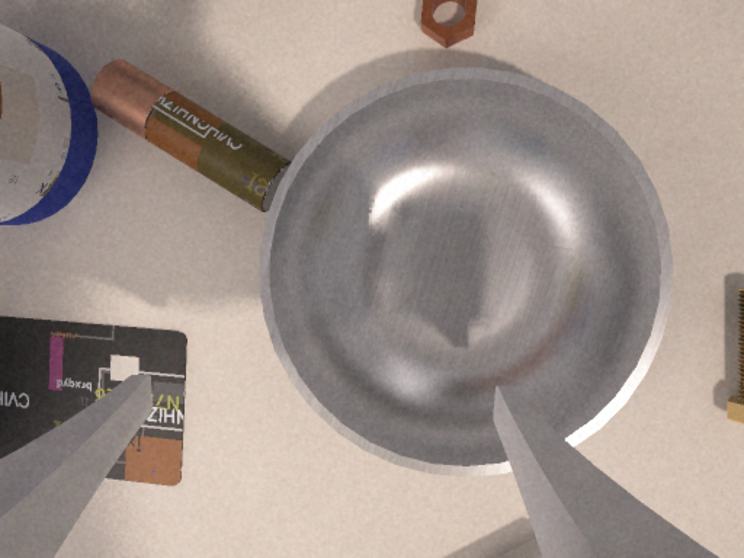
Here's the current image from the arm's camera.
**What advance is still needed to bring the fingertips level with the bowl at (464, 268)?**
Approximately 40 mm.

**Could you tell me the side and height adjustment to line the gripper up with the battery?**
Left 43 mm, up 66 mm.

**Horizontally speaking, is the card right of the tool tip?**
No.

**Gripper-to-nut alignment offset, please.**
Right 35 mm, up 95 mm.

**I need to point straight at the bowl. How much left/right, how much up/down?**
Right 41 mm, up 25 mm.

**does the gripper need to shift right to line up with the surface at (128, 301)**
No.

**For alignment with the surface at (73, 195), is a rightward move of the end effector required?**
No.

